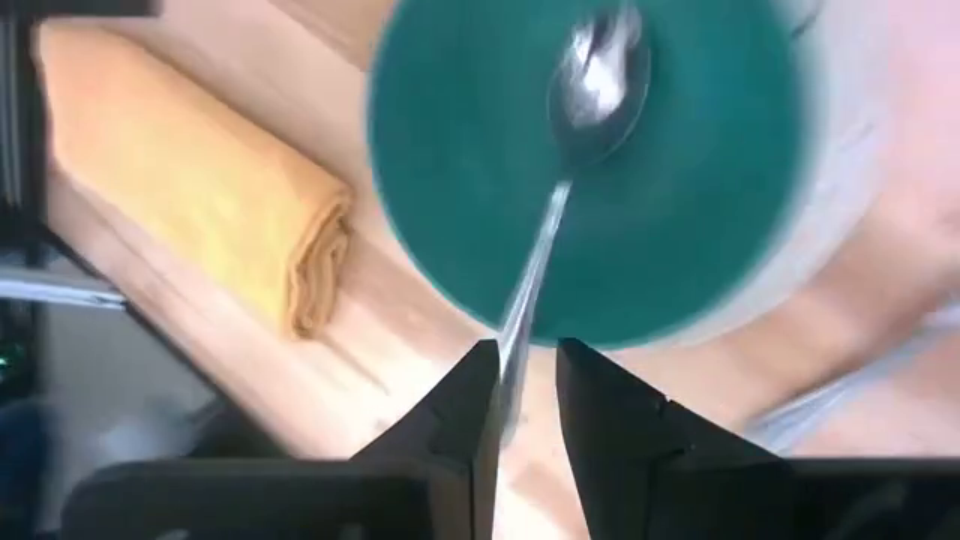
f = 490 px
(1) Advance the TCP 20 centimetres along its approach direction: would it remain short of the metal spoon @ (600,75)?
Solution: No.
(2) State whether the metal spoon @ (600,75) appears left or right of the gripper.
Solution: Right.
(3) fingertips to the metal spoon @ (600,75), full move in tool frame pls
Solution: 3.6 centimetres right / 6.1 centimetres up / 11.0 centimetres forward.
